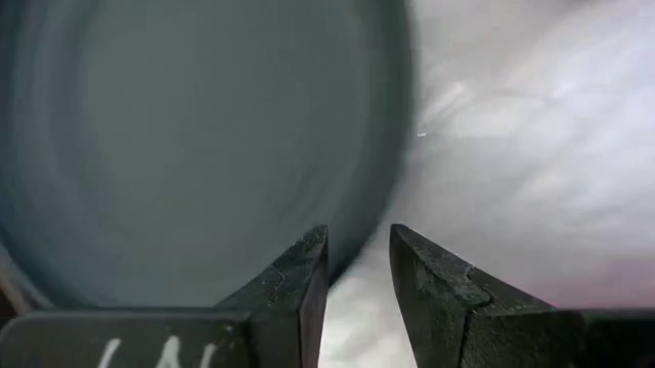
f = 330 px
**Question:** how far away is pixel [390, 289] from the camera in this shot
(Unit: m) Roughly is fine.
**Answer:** about 0.13 m

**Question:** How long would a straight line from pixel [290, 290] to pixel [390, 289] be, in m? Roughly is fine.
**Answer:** about 0.07 m

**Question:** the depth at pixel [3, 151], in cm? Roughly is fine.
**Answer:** about 17 cm

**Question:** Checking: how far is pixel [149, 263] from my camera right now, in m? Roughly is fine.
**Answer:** about 0.16 m

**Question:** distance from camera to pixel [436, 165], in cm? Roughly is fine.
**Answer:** about 12 cm

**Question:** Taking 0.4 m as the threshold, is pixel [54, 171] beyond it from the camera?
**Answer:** no

